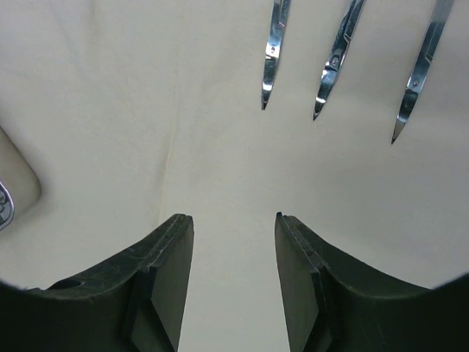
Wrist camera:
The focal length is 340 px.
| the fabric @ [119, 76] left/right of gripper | left |
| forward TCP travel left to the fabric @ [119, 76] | 18.0 cm |
